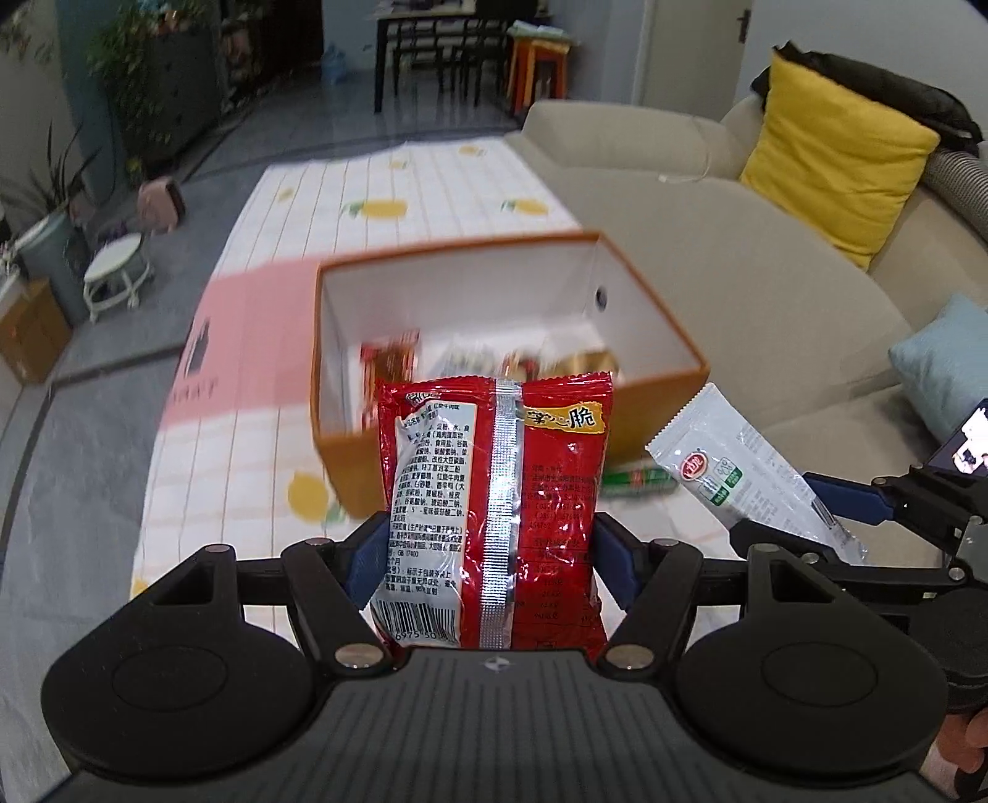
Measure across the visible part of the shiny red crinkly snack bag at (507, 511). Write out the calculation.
True size: about 5.9 cm
Endpoints: (390, 509), (593, 514)
Size in pixels = sqrt((593 - 390)^2 + (514 - 509)^2) = 203 px
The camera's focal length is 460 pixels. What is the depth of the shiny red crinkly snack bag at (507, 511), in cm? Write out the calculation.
Distance from the camera = focal length * true size / size in pixels = 460 * 5.9 / 203 = 13.4 cm
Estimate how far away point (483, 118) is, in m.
2.451
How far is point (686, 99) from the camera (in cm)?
203.7
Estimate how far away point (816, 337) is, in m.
0.538
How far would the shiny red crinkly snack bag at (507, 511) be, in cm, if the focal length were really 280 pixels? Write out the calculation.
Distance from the camera = focal length * true size / size in pixels = 280 * 5.9 / 203 = 8.1 cm
